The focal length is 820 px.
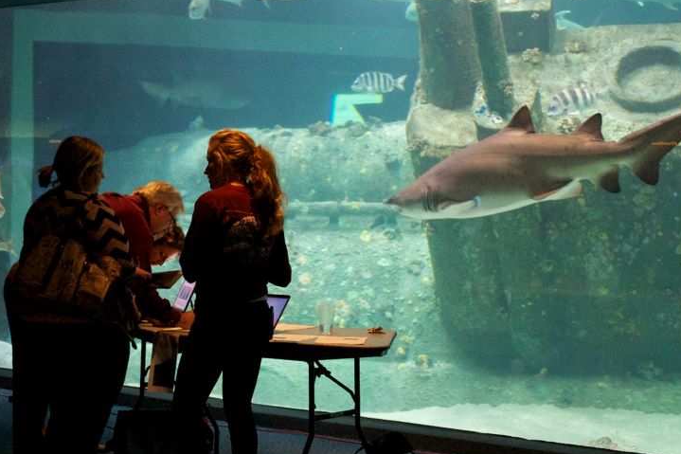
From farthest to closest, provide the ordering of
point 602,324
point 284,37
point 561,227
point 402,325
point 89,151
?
point 284,37
point 402,325
point 602,324
point 561,227
point 89,151

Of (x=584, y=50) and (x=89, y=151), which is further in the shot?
(x=584, y=50)

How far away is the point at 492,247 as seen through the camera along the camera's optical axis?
11169mm

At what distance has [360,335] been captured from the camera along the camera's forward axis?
3900 millimetres

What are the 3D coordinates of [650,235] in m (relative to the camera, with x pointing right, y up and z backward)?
(4.39, -0.12, -11.57)

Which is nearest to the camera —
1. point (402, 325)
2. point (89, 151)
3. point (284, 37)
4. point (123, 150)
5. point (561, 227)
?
point (89, 151)

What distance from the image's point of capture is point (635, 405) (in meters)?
13.4

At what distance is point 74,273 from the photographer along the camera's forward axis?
301 centimetres

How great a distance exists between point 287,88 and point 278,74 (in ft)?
1.99

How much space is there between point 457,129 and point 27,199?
33.7 feet

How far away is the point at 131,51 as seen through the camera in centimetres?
2202

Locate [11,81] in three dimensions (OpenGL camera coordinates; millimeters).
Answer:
(-5341, 2375, -13353)

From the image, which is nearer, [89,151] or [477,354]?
[89,151]

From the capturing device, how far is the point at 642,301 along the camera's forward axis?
11773 millimetres

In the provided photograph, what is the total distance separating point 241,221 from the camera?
310 cm

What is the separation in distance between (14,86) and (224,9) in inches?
664

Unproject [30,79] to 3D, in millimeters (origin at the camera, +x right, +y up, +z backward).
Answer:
(-5207, 2488, -13809)

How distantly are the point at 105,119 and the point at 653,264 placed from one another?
16.3 meters

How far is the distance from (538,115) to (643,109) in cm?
152

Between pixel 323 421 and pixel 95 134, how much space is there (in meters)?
17.6

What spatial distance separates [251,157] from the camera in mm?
3244

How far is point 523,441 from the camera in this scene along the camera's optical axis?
4.60 meters

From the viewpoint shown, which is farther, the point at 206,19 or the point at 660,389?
the point at 206,19
